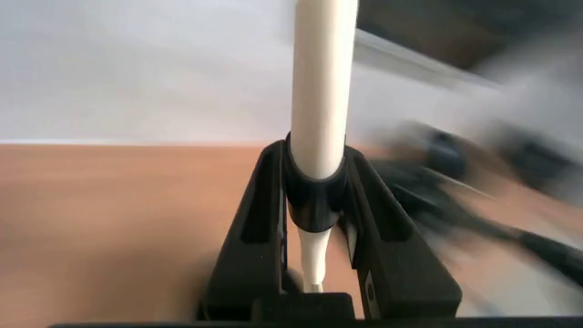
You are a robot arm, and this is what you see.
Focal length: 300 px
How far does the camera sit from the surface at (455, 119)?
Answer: The surface at (455, 119) sits about 124.4cm away.
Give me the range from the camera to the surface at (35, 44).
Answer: It's roughly 44.3cm from the lens.
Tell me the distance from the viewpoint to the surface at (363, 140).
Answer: Roughly 110.2cm.
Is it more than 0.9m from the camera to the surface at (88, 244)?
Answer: No
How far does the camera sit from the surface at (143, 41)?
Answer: Roughly 50.8cm from the viewpoint.
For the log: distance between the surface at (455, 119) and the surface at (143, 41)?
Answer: About 121.3cm apart.
